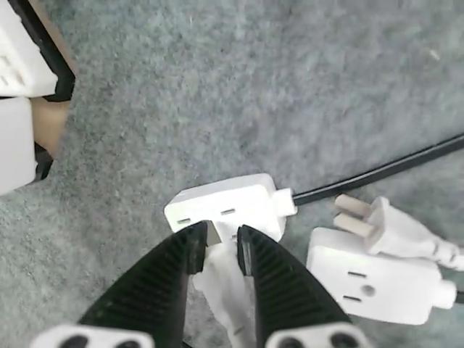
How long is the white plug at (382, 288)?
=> Maybe 60 mm.
